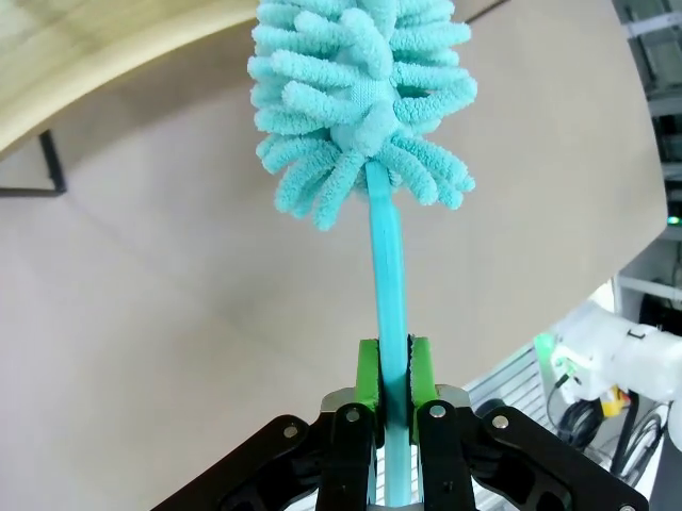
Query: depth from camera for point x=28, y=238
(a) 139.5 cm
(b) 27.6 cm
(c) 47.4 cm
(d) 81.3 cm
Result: b
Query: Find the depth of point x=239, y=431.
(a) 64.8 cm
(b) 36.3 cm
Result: b
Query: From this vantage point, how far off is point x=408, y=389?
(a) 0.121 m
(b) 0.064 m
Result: a
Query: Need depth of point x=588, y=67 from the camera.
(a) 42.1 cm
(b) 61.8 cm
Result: a
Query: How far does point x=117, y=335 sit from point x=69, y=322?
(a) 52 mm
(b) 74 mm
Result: a
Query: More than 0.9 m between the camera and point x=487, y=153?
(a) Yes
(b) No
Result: b
